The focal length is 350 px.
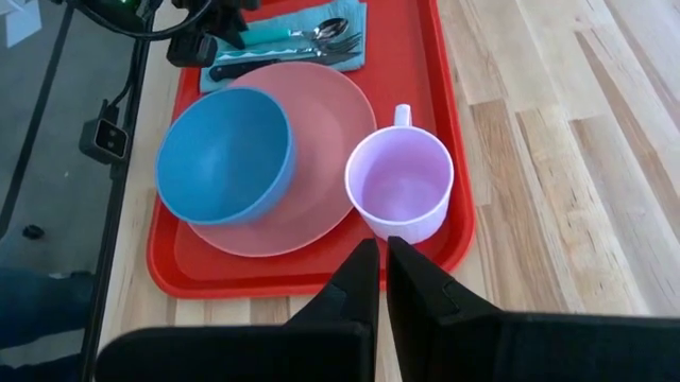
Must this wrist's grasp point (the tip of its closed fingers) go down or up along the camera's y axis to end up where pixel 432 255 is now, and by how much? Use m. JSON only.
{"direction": "down", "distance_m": 0.041}

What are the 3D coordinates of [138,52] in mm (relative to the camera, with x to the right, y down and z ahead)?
(-336, -226, 548)

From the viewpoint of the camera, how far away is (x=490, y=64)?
0.400 metres

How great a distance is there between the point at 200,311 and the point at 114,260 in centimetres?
14.1

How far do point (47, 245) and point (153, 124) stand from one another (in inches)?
58.39

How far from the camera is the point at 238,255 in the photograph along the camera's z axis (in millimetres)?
362

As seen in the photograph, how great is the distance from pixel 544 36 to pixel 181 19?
538mm

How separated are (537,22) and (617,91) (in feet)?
0.408

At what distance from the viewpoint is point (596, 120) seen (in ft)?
1.142

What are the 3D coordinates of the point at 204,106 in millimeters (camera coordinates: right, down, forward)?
(-156, -94, 374)

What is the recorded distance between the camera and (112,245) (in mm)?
418

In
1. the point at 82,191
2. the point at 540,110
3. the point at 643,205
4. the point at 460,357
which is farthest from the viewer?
the point at 82,191

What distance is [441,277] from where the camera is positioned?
0.075 metres

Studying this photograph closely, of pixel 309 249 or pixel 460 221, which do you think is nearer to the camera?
pixel 460 221

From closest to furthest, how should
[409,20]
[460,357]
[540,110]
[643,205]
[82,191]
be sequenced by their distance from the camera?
[460,357] → [643,205] → [540,110] → [409,20] → [82,191]

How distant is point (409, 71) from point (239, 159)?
0.230 m

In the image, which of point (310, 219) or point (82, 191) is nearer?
point (310, 219)

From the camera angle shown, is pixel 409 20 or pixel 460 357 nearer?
pixel 460 357

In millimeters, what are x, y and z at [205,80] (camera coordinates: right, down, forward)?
(-200, -160, 484)

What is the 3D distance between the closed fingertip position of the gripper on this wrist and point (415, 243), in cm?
23.7

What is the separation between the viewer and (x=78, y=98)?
5.981 feet

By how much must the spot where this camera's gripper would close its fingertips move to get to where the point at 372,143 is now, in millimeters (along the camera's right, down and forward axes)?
(11, -61, 189)

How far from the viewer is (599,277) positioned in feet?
0.973

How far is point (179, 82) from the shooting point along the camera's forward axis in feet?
1.585

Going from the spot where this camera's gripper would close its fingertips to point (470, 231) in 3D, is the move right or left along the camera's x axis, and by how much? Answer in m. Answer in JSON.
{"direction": "right", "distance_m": 0.102}

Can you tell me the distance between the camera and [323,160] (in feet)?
1.298

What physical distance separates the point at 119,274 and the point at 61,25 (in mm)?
2554
